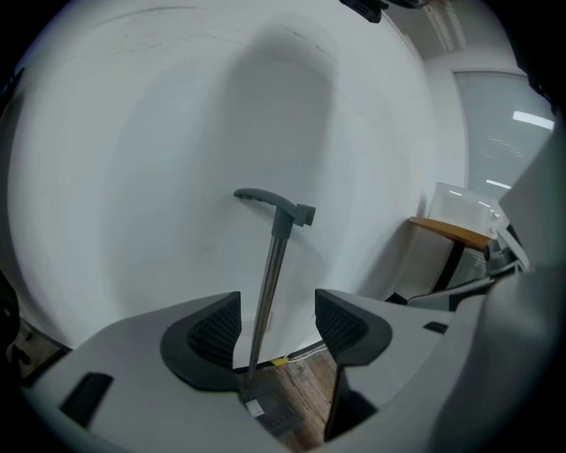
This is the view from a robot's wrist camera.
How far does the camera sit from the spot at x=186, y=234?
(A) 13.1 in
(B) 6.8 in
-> (B)
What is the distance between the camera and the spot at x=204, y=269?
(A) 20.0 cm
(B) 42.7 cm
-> (A)
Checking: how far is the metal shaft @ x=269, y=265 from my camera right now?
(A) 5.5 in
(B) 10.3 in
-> (A)
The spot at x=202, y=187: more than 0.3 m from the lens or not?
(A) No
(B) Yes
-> (A)
